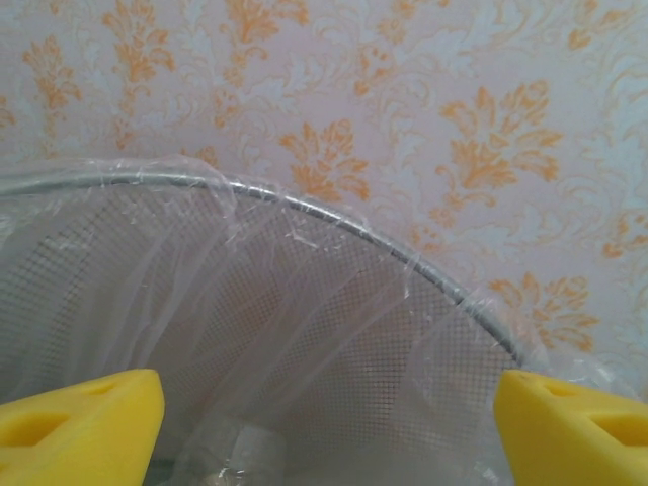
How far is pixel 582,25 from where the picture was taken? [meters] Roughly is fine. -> 0.15 meters
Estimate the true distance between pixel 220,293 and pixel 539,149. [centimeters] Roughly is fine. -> 17 centimeters
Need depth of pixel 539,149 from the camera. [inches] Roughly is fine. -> 7 inches
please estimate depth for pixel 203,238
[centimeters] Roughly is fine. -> 18 centimeters
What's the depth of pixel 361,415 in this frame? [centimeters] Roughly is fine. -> 24 centimeters
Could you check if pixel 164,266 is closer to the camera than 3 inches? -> no
